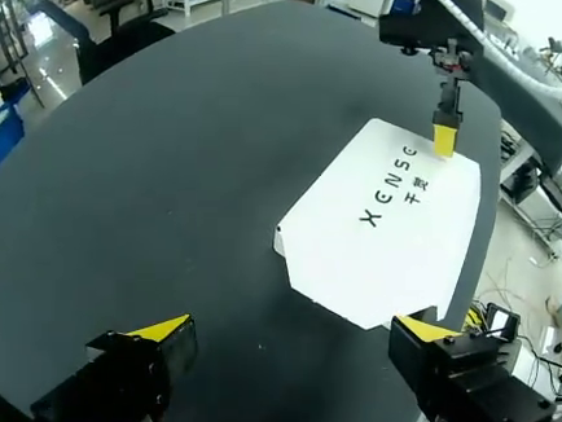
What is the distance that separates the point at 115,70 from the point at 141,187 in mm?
326

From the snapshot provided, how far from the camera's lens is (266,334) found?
219mm

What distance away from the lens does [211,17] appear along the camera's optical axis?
217.9 cm

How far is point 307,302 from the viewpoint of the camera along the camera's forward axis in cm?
23.7

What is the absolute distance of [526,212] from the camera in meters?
1.164

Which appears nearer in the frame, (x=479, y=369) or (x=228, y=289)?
(x=479, y=369)

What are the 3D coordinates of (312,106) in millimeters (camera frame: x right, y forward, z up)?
(45, 372, 151)

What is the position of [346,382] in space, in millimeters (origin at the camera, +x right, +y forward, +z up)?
(57, 201, -151)

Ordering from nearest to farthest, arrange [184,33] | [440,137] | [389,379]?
[389,379]
[440,137]
[184,33]

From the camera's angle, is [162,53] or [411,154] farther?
[162,53]

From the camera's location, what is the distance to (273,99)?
0.374m

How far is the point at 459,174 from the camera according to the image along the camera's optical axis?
0.840 ft

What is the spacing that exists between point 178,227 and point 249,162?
0.109m

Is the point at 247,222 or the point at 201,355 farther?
the point at 247,222

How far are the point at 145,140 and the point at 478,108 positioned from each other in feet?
2.128

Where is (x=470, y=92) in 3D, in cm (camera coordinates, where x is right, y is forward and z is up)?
(45.2, 49.6, 29.6)

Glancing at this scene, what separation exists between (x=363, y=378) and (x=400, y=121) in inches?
14.20

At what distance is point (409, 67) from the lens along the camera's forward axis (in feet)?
1.611

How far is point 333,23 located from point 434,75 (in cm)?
28.1

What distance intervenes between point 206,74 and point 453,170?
38.9 cm

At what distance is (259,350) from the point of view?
212 mm

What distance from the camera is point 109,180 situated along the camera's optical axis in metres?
0.285

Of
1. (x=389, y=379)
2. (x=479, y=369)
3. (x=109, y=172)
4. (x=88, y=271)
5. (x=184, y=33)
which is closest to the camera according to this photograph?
(x=479, y=369)
